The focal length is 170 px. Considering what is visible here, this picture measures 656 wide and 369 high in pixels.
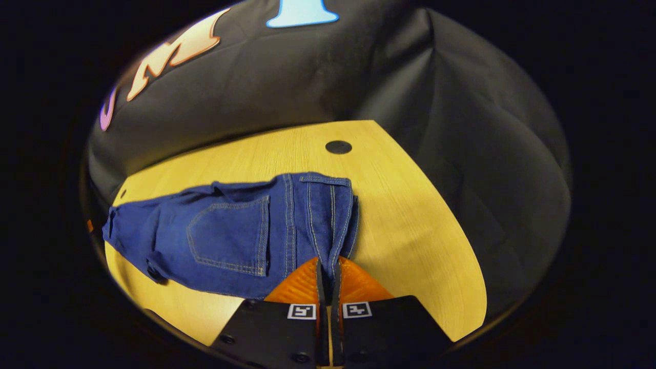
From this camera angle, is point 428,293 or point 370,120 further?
point 370,120

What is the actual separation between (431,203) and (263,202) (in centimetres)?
25.6

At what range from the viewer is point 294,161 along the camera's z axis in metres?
0.315

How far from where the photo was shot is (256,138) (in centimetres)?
39.5

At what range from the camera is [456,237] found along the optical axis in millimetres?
182

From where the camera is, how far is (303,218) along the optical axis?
0.596ft

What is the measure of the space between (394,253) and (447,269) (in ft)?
0.286

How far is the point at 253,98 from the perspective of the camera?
31.3cm

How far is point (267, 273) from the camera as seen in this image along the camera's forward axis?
136 mm

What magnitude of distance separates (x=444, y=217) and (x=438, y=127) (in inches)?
19.21

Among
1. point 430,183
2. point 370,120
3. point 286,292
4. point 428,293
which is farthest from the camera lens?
point 370,120

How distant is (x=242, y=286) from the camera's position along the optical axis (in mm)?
121

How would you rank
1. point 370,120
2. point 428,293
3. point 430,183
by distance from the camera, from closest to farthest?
point 428,293, point 430,183, point 370,120

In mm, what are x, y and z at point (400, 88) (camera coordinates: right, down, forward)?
(219, -347, 375)

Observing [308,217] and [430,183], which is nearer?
[308,217]

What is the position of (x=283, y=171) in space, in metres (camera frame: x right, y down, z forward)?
(-0.084, -0.036, 0.294)

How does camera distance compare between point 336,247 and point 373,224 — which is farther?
point 373,224

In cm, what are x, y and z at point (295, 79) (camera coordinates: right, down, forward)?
(-7.9, -29.5, 30.4)

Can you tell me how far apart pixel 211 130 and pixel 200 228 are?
34.0cm

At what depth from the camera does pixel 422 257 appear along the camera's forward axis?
16.8cm

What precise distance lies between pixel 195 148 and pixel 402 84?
2.214 feet

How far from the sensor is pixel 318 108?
1.281 ft

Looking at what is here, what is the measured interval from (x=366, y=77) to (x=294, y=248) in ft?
1.532
